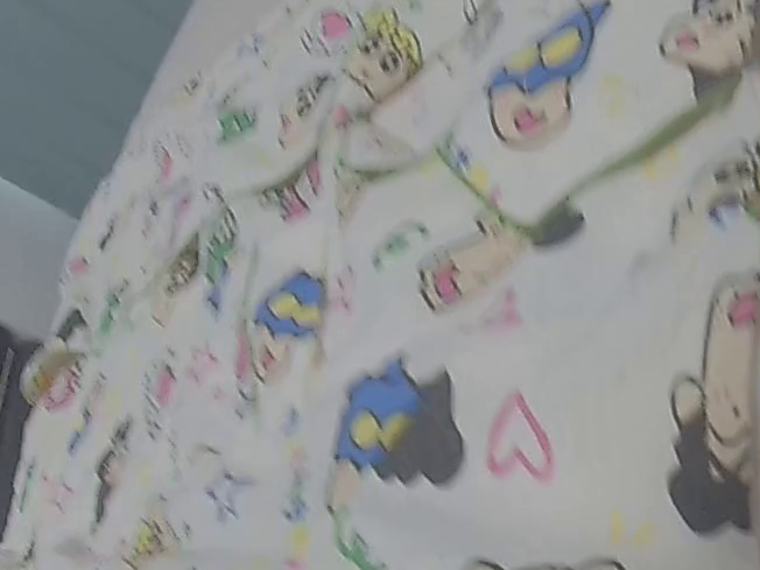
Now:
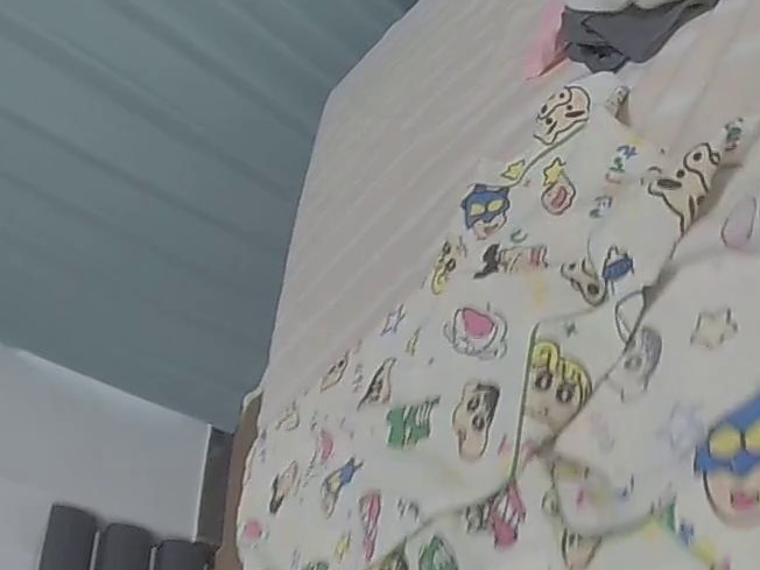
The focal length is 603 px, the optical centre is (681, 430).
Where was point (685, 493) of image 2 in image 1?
[469, 118]
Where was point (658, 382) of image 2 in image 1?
[482, 43]
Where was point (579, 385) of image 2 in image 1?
[408, 55]
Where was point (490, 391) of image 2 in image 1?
[324, 79]
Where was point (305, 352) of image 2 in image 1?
[173, 94]
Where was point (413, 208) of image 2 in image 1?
out of view
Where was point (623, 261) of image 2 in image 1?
out of view
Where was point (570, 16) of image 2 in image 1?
out of view
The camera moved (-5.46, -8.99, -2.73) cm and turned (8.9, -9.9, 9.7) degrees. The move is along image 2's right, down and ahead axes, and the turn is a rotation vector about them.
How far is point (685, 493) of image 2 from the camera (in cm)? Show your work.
Same point in image 1: (469, 118)
Lens distortion: too large to triangulate
Estimated depth ~ 24.1 cm
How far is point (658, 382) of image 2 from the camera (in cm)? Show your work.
Same point in image 1: (482, 43)
Lens distortion: too large to triangulate
Estimated depth ~ 28.0 cm
